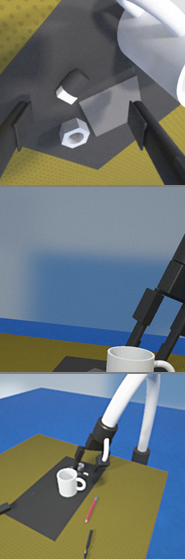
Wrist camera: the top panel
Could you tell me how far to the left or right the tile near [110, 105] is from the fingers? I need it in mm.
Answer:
38 mm right, more or less.
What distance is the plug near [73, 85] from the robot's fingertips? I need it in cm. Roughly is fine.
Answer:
Something like 3 cm.
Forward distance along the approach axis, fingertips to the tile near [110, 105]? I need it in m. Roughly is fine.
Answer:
0.06 m more.
